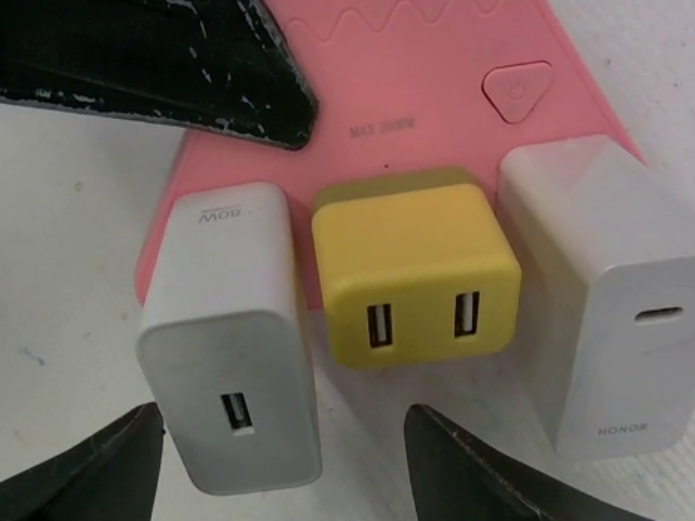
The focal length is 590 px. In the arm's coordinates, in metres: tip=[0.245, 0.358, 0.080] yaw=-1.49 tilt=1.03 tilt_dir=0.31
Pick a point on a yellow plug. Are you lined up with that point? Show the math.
Yellow plug: at (419, 272)
Where the gripper would land, going straight down: (282, 419)
Gap right in the picture ~ 0.039 m
Gap up in the picture ~ 0.028 m
Picture right, in the arm's axes = (cos(yaw), sin(yaw)) = (cos(-1.49), sin(-1.49)) = (0.081, -0.997)
Picture up, in the arm's axes = (-sin(yaw), cos(yaw)) = (0.997, 0.081)
Move = gap right * picture right + gap up * picture up = 0.039 * (0.081, -0.997) + 0.028 * (0.997, 0.081) = (0.031, -0.037) m
Goal = tip + move = (0.245, 0.358) + (0.031, -0.037) = (0.276, 0.321) m
Length of the move = sqrt(0.031**2 + (-0.037)**2) = 0.048 m
Lined up (within 0.02 m)? 0.048 >= 0.02, so no
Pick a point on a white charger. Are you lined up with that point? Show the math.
White charger: at (634, 281)
Where the gripper would land, going straight down: (282, 419)
Gap right in the picture ~ 0.077 m
Gap up in the picture ~ 0.024 m
Picture right, in the arm's axes = (cos(yaw), sin(yaw)) = (cos(-1.49), sin(-1.49)) = (0.081, -0.997)
Picture up, in the arm's axes = (-sin(yaw), cos(yaw)) = (0.997, 0.081)
Move = gap right * picture right + gap up * picture up = 0.077 * (0.081, -0.997) + 0.024 * (0.997, 0.081) = (0.030, -0.075) m
Goal = tip + move = (0.245, 0.358) + (0.030, -0.075) = (0.275, 0.283) m
Length of the move = sqrt(0.030**2 + (-0.075)**2) = 0.081 m
Lined up (within 0.02 m)? 0.081 >= 0.02, so no
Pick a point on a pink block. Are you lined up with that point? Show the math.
Pink block: at (429, 76)
Where the gripper would land, going straight down: (282, 419)
Gap right in the picture ~ 0.041 m
Gap up in the picture ~ 0.077 m
Picture right, in the arm's axes = (cos(yaw), sin(yaw)) = (cos(-1.49), sin(-1.49)) = (0.081, -0.997)
Picture up, in the arm's axes = (-sin(yaw), cos(yaw)) = (0.997, 0.081)
Move = gap right * picture right + gap up * picture up = 0.041 * (0.081, -0.997) + 0.077 * (0.997, 0.081) = (0.080, -0.035) m
Goal = tip + move = (0.245, 0.358) + (0.080, -0.035) = (0.325, 0.323) m
Length of the move = sqrt(0.080**2 + (-0.035)**2) = 0.087 m
Lined up (within 0.02 m)? 0.087 >= 0.02, so no
